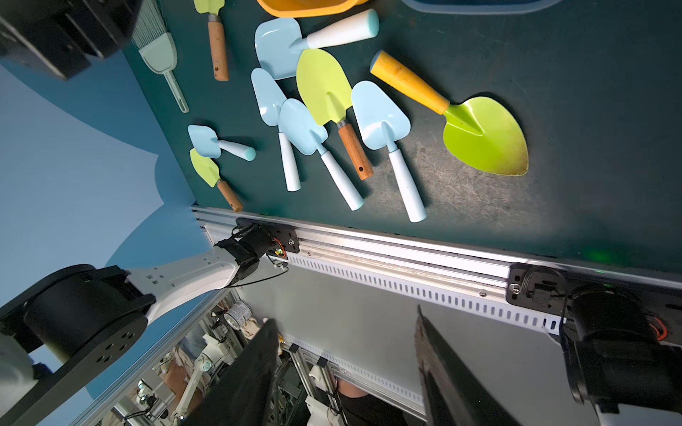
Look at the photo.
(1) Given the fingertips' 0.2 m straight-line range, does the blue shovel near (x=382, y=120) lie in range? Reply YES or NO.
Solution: NO
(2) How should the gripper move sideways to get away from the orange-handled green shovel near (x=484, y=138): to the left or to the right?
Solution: left
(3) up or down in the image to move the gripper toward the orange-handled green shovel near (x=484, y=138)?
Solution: up
